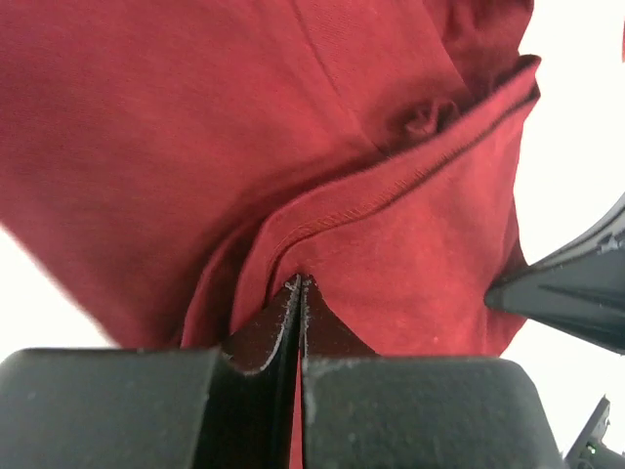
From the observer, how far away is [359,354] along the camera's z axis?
79 mm

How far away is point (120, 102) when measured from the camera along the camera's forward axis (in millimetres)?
95

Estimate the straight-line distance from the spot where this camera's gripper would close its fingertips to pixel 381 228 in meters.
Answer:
0.047

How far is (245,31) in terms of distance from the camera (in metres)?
0.107

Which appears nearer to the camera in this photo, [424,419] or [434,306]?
[424,419]

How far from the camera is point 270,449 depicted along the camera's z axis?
67 millimetres

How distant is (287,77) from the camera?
0.392ft

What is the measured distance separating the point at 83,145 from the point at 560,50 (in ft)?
1.004

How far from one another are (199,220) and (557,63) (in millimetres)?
280

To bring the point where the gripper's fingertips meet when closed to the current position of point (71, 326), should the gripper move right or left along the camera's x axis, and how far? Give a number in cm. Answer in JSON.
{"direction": "left", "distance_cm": 6.2}

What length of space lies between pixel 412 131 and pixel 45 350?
0.149 m

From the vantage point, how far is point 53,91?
0.087 metres

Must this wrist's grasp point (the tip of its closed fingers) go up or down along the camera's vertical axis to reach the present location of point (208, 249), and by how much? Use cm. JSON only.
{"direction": "up", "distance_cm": 2.1}

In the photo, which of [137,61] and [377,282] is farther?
[377,282]

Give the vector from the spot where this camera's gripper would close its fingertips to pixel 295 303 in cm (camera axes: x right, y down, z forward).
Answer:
(0.1, -0.4, -3.1)

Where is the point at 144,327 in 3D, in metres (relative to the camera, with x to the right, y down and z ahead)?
(-0.053, 0.027, 0.115)

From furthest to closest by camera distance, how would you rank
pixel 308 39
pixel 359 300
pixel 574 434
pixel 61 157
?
pixel 574 434, pixel 359 300, pixel 308 39, pixel 61 157

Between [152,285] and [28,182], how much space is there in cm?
4.1

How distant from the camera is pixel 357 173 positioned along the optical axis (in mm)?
143

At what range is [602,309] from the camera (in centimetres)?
21.5

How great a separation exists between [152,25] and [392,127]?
9.5 cm

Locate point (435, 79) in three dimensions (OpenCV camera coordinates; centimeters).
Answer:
(5.0, -6.8, 16.2)

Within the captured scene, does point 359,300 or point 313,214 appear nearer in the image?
point 313,214

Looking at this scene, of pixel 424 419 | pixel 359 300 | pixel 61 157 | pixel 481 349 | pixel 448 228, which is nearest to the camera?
pixel 424 419

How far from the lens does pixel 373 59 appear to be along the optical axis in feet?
0.462

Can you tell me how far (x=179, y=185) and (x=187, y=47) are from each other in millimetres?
37

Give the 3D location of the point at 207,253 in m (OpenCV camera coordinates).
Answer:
(-0.035, 0.005, 0.120)
